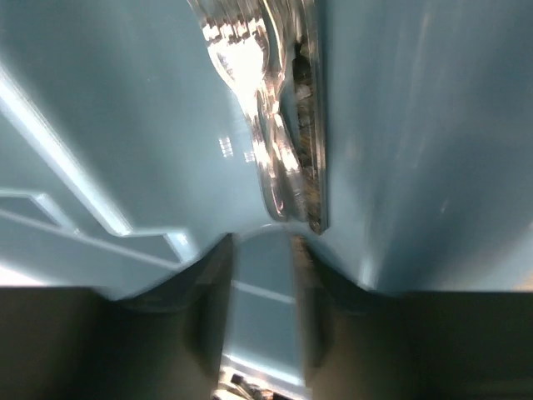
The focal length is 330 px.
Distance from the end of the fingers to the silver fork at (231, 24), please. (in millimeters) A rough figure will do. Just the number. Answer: 88
